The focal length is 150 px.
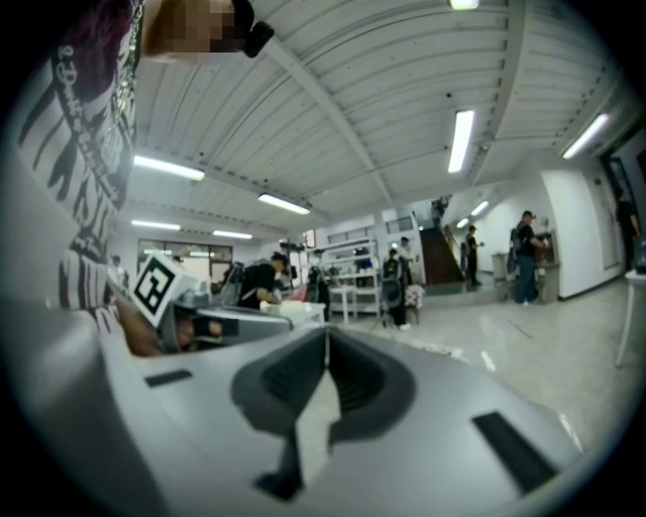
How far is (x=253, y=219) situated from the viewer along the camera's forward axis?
13.755ft

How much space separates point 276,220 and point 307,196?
1.71 meters

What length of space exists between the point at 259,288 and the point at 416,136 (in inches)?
109.41

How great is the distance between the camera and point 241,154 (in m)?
1.76

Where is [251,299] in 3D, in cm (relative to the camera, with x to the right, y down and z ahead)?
(-73.3, 43.9, 135.2)

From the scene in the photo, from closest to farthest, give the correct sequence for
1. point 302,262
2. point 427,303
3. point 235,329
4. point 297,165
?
point 235,329, point 297,165, point 427,303, point 302,262

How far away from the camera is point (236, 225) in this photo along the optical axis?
4.00 meters

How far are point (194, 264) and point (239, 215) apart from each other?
2.95 m

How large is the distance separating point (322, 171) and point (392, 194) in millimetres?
1987

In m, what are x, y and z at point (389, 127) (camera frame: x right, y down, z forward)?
(0.800, -1.640, 1.542)

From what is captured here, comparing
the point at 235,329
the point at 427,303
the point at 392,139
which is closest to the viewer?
the point at 235,329

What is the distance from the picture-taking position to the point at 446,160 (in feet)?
6.74

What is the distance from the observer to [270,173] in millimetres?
2299

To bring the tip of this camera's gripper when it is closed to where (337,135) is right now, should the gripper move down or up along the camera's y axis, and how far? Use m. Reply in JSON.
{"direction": "up", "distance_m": 1.612}

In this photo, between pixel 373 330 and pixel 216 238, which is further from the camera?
pixel 216 238

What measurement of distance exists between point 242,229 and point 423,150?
4834 millimetres

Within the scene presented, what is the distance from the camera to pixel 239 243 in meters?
5.66

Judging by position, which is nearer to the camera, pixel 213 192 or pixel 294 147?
pixel 294 147

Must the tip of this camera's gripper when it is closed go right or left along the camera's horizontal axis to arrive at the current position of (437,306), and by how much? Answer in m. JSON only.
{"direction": "right", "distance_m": 2.544}

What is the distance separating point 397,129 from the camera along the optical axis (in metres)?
1.56

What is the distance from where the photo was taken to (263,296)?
4.455 ft

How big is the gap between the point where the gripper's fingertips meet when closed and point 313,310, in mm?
1569

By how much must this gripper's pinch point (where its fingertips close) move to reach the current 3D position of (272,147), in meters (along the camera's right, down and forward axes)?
(-0.751, -1.515, 1.657)

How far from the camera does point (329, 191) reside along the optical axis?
8.836 ft

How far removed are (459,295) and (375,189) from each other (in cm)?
307.4

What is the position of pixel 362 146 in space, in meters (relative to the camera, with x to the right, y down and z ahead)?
(0.467, -1.411, 1.719)

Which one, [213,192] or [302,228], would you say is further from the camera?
[302,228]
